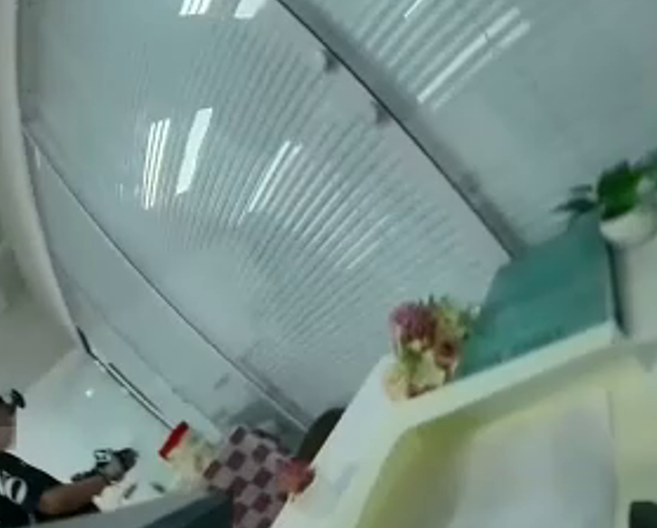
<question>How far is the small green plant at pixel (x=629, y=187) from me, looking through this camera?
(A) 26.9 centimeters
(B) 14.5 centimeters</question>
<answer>A</answer>
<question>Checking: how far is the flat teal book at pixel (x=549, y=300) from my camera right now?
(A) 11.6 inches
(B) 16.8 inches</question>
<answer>A</answer>
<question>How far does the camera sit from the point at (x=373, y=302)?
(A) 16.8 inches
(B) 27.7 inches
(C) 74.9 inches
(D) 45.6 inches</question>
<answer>B</answer>
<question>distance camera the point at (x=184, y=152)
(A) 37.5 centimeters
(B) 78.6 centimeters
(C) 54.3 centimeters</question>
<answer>B</answer>
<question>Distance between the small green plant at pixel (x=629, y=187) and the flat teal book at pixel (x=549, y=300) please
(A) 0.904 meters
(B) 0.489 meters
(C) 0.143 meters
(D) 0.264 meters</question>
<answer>C</answer>
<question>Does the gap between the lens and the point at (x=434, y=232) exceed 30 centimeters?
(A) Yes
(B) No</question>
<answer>A</answer>
